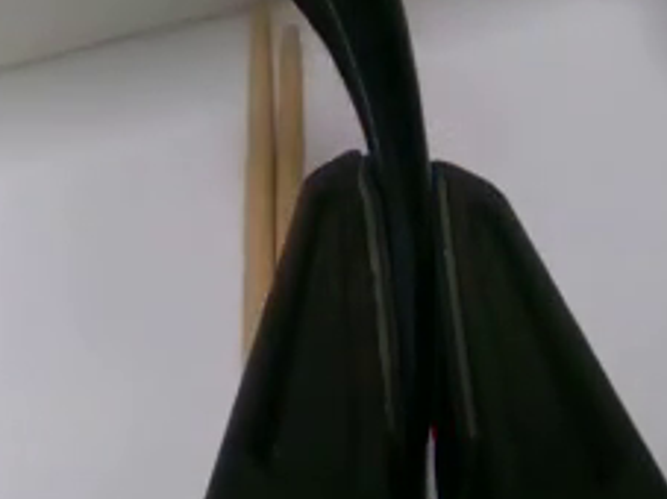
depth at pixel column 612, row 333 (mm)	215
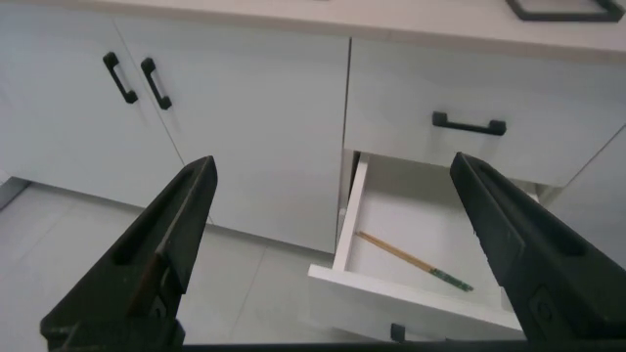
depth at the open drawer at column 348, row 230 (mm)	547
